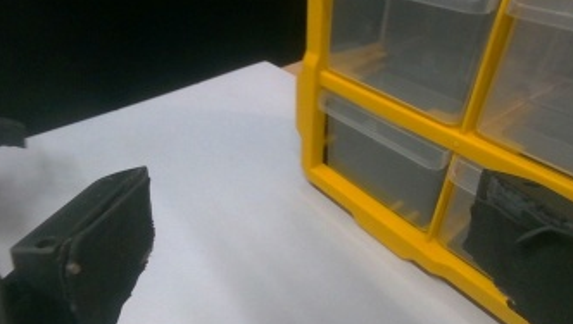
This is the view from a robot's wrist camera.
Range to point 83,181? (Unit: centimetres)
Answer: 38.3 centimetres
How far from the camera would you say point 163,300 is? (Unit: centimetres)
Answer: 27.2 centimetres
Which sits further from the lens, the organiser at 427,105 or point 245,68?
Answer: point 245,68
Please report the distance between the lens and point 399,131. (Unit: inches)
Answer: 10.1 inches
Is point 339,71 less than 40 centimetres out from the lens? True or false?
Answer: true
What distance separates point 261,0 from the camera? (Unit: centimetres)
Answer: 57.5 centimetres
